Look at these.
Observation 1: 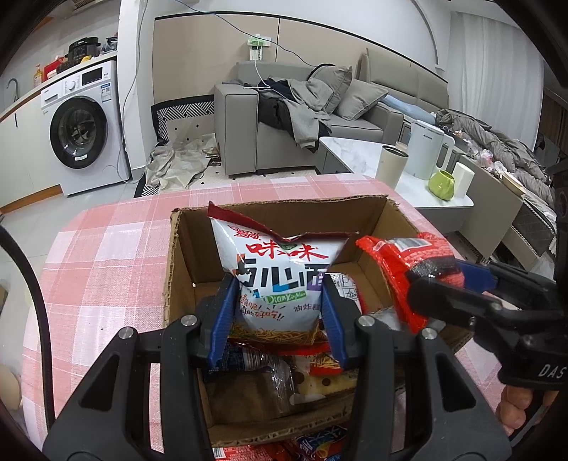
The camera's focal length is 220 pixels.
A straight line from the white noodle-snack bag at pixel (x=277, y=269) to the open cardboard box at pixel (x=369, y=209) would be 18.3 centimetres long.
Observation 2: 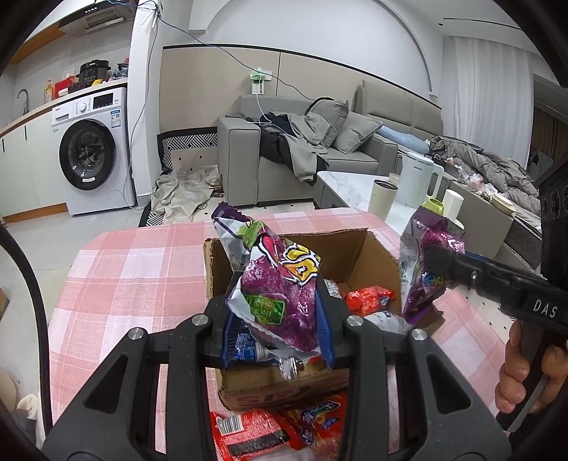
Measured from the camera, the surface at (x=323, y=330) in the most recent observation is 8.0 centimetres away.
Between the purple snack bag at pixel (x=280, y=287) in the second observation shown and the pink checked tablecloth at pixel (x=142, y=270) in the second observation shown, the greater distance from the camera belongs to the pink checked tablecloth.
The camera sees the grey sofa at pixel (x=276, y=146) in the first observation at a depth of 165.7 centimetres.
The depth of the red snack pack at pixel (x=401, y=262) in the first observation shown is 11.4 centimetres.
